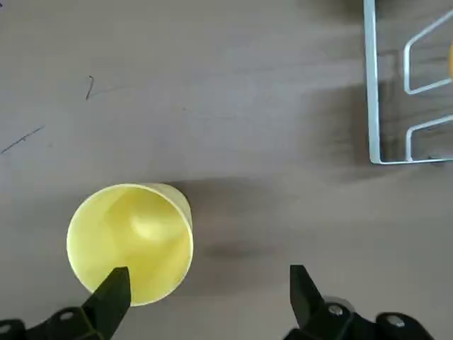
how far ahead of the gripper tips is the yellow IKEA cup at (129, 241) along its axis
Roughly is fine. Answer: around 7 cm
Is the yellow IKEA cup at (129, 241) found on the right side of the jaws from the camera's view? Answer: no
